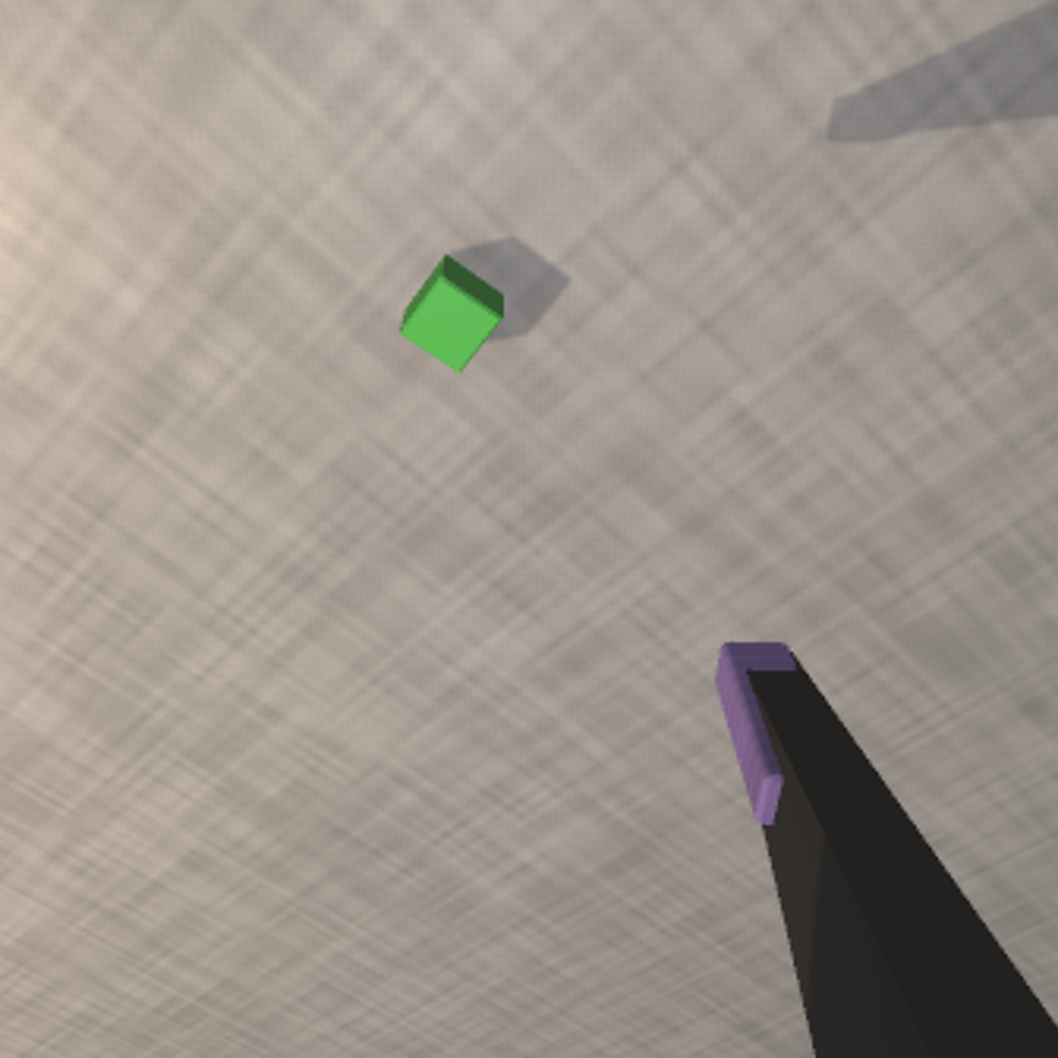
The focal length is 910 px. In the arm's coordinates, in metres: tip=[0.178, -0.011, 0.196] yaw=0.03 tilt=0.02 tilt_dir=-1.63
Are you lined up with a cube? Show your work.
Cube: pixel (451, 313)
Spot straight below the gripper: (412, 316)
Error right in the image ≈ 0.009 m
Error up in the image ≈ 0.001 m
Image right, in the arm's axes = (cos(yaw), sin(yaw)) = (cos(0.03), sin(0.03)) = (1.000, 0.030)
Image up, in the arm's axes = (-sin(yaw), cos(yaw)) = (-0.030, 1.000)
Move = error right × image right + error up × image up = 0.009 × (1.000, 0.030) + 0.001 × (-0.030, 1.000) = (0.009, 0.001) m
New position = tip + move = (0.178, -0.011) + (0.009, 0.001) = (0.187, -0.010) m
Distance to move = √(0.009² + 0.001²) = 0.009 m
Lined up (within 0.02 m)? 0.009 < 0.02, so yes
